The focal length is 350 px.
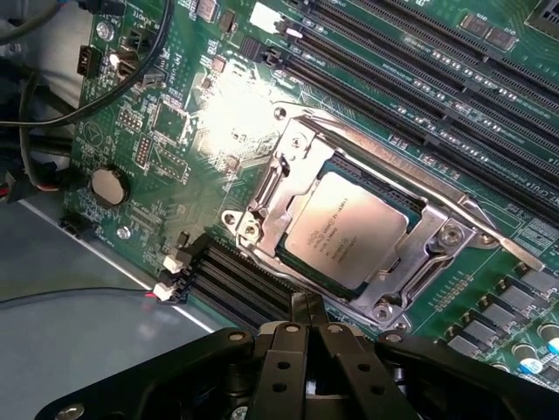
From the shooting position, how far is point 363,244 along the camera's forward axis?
5.60 inches

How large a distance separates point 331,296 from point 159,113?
0.118 metres

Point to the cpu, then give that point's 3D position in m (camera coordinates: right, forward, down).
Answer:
(348,233), at (0.029, 0.142, 0.008)

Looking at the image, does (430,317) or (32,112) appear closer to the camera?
(430,317)

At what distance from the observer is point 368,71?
123mm

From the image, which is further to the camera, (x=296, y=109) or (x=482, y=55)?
(x=296, y=109)

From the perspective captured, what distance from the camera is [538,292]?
5.18 inches

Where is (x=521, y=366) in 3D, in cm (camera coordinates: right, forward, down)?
(9.9, 13.9, 6.2)

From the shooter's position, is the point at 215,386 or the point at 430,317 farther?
the point at 430,317

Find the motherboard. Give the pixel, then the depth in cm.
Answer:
(166, 131), 16.2 cm

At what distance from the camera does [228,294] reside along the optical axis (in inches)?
7.20

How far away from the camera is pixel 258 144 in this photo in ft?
0.490

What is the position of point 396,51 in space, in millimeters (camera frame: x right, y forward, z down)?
(40, 118, -56)

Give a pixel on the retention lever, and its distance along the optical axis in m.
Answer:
(490,233), 0.129 m

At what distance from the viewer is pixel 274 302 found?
0.176m

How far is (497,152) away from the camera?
11.9cm

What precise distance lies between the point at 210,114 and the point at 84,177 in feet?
0.289

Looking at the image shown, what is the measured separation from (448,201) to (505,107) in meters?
0.037

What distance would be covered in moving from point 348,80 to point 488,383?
10.4 cm

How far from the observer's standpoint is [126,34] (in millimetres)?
150
